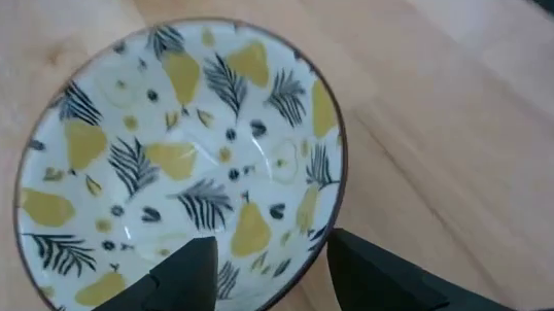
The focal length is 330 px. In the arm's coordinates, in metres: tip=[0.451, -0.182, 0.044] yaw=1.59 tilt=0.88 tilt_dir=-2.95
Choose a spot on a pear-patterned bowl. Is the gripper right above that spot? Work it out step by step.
Pear-patterned bowl: at (180, 163)
Going straight down, the gripper lands at: (274, 253)
Gap right in the image ≈ -0.041 m
Gap up in the image ≈ 0.047 m
Image right, in the arm's axes = (cos(yaw), sin(yaw)) = (cos(1.59), sin(1.59)) = (-0.019, 1.000)
Image up, in the arm's axes = (-sin(yaw), cos(yaw)) = (-1.000, -0.019)
Move = gap right × image right + gap up × image up = -0.041 × (-0.019, 1.000) + 0.047 × (-1.000, -0.019) = (-0.046, -0.042) m
Goal = tip + move = (0.451, -0.182) + (-0.046, -0.042) = (0.405, -0.224) m
Length of the move = √((-0.046)² + (-0.042)²) = 0.062 m
Lined up (within 0.02 m)? 0.062 ≥ 0.02, so no
